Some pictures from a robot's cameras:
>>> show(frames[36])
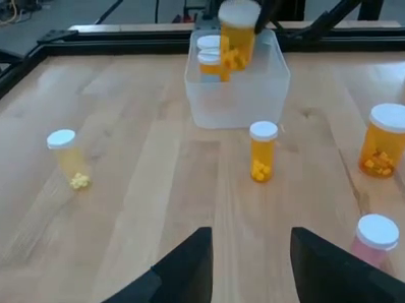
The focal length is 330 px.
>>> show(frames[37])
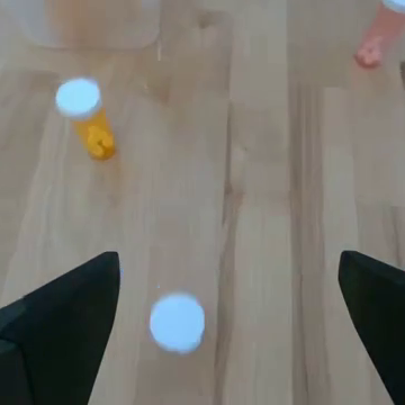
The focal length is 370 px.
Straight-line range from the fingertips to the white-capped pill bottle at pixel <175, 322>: 7 centimetres.
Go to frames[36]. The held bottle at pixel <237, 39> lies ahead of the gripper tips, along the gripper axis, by 30 centimetres.
